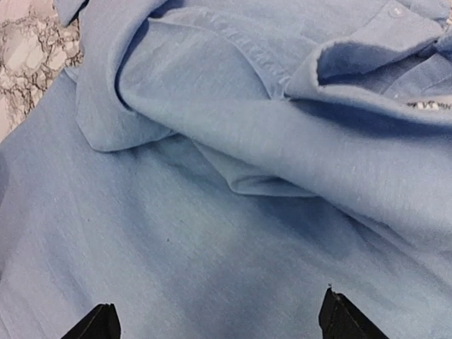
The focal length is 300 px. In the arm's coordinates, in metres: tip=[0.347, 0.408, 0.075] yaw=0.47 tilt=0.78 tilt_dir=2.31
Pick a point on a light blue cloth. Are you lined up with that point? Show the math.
Light blue cloth: pixel (260, 147)
Going straight down, the gripper lands at: (241, 297)
Offset right in the image ≈ 0.018 m
Offset up in the image ≈ 0.066 m
Image right, in the arm's axes = (cos(yaw), sin(yaw)) = (cos(0.47), sin(0.47)) = (0.892, 0.453)
Image up, in the arm's axes = (-sin(yaw), cos(yaw)) = (-0.453, 0.892)
Move = offset right · image right + offset up · image up = 0.018 · (0.892, 0.453) + 0.066 · (-0.453, 0.892) = (-0.014, 0.067) m
Target = tip + move = (0.347, 0.408) + (-0.014, 0.067) = (0.333, 0.475) m
Length of the move = √((-0.014)² + 0.067²) = 0.068 m
Lined up (within 0.02 m)? 0.068 ≥ 0.02, so no
